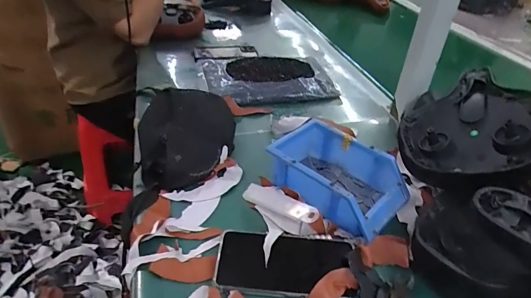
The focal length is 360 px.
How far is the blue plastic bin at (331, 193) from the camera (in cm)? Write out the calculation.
Endpoints: (274, 140), (393, 217)
True size: about 20.2 cm
Size in the image = sqrt((393 - 274)^2 + (217 - 140)^2) = 142 px
Distance = focal length * true size / size in the image = 360 * 20.2 / 142 = 51.2 cm
